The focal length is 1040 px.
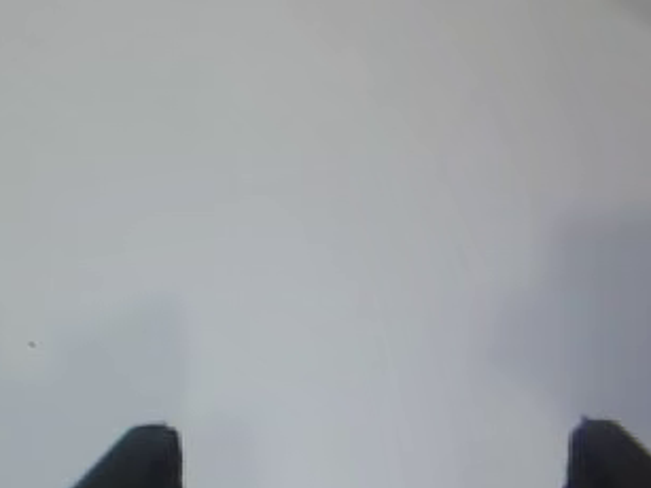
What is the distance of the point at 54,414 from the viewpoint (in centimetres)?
31.2

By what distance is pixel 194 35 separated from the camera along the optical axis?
0.346 m

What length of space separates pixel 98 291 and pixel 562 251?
0.141m

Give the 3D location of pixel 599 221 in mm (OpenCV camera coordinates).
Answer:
(81, -7, 308)

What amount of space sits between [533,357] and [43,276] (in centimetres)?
15.1

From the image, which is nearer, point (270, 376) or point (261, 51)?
point (270, 376)

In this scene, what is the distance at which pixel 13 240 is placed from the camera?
33.1 centimetres

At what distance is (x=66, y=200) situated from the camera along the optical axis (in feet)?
1.093

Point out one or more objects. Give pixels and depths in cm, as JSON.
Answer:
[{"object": "bench", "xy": [96, 66], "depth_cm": 34.7}]

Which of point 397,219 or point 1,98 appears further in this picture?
point 1,98

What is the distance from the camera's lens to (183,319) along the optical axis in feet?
1.037

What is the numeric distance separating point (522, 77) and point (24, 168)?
0.531 feet

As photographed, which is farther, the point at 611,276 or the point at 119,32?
the point at 119,32

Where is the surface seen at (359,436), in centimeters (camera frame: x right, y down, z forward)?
(1.0, 5.5, 29.8)

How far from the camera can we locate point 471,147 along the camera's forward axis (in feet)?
1.053

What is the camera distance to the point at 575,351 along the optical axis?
29.8 centimetres

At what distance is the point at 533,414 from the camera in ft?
0.964

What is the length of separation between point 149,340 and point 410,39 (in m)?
0.126
